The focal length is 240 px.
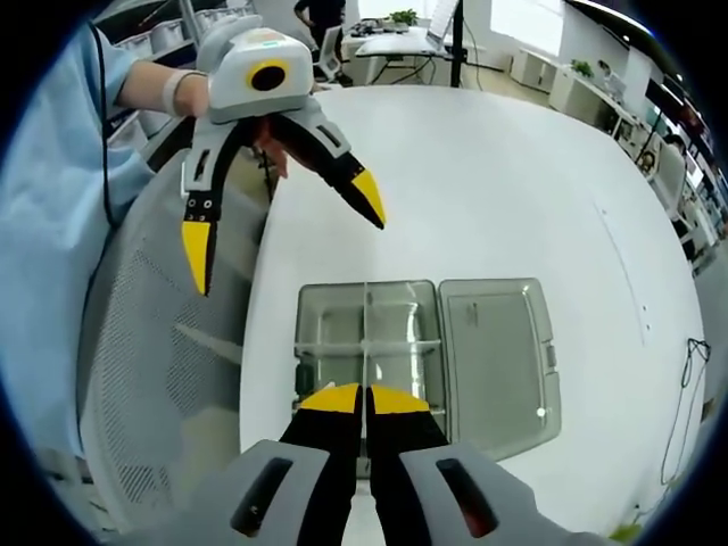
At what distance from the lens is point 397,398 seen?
9.6cm

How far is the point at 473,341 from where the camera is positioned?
0.610 feet

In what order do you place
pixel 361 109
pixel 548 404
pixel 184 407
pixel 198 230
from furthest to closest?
1. pixel 361 109
2. pixel 184 407
3. pixel 548 404
4. pixel 198 230

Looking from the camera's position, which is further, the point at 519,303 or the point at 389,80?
the point at 389,80

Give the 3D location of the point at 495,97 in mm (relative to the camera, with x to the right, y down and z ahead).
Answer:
(377, -524, 471)

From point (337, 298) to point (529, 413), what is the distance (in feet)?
0.68

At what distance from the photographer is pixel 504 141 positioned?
35.6 centimetres

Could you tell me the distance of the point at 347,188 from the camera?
18.3 cm

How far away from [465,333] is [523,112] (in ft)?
2.17

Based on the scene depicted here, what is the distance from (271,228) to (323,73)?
2.03 metres

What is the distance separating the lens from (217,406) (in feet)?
0.68

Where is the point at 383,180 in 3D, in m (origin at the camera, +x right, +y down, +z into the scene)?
(0.026, -0.137, 0.316)

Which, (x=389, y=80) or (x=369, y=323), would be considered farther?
(x=389, y=80)

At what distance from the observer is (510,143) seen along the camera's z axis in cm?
35.2

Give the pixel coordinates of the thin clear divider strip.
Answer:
(364, 313)

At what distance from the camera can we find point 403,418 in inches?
3.04

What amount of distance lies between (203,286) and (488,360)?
0.22 m

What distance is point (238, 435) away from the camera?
0.664ft
